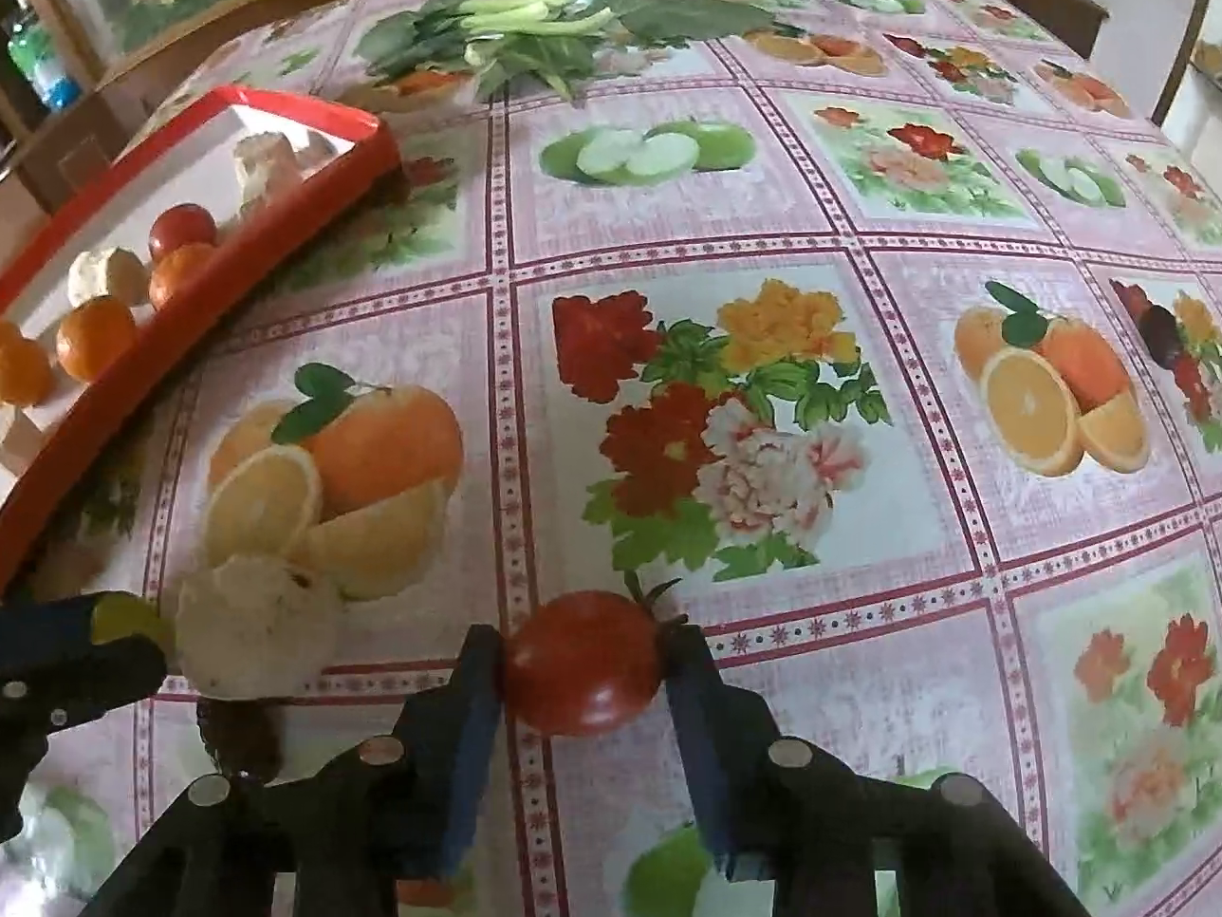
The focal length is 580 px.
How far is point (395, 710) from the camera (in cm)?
12.7
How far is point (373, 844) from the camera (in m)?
0.060
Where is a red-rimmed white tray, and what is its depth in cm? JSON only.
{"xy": [190, 164], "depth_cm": 25.1}
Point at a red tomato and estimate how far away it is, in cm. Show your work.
Position in the image: (580, 665)
Edge pixels: (505, 663), (658, 663)
Size in pixels = 658 - 505 = 153 px
True size ≈ 2.9 cm
Depth = focal length * true size / size in pixels = 580 * 2.9 / 153 = 11.0 cm
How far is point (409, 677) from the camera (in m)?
0.130
